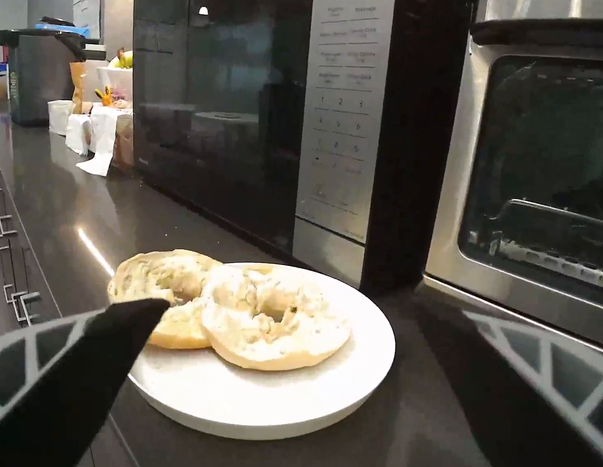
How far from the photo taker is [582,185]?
0.720 ft

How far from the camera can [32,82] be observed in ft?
3.995

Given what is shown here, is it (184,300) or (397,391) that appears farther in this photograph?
(184,300)

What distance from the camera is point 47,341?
0.255 feet

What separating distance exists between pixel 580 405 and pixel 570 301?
190mm

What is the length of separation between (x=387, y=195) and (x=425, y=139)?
0.056 m

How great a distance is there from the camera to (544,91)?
220 millimetres

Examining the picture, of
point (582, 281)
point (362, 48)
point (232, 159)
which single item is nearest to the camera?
point (582, 281)

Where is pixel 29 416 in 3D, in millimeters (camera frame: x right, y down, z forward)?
(-47, 33, 65)

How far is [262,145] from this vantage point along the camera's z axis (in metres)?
0.401

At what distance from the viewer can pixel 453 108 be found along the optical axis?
0.272 metres

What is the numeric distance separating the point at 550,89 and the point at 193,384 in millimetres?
267

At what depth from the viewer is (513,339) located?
8.4 centimetres

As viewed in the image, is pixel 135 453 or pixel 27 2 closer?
pixel 135 453

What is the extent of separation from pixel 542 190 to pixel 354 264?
151mm

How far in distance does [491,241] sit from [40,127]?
146.3 cm

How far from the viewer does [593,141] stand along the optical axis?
0.209 metres

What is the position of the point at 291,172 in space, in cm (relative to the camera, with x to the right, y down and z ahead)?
(-0.9, -5.8, 37.6)

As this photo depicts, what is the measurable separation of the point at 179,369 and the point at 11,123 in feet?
4.880

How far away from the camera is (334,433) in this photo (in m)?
0.218

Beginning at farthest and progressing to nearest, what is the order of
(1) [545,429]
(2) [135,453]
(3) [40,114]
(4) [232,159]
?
(3) [40,114]
(4) [232,159]
(2) [135,453]
(1) [545,429]

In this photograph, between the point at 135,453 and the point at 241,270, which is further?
the point at 241,270

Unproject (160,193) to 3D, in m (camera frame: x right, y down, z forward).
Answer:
(-0.220, -0.062, 0.616)
